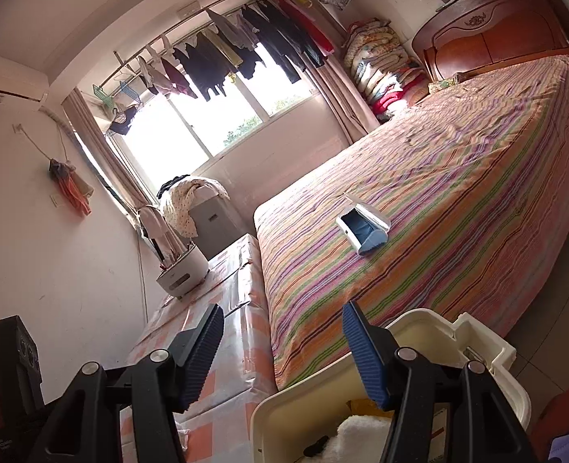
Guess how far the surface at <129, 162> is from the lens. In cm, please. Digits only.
238.0
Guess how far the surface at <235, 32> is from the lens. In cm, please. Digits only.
169.1
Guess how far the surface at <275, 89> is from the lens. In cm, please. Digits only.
266.7
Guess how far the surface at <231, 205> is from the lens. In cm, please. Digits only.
243.6
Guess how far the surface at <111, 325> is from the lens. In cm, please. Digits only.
91.1
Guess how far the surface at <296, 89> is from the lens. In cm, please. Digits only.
269.2
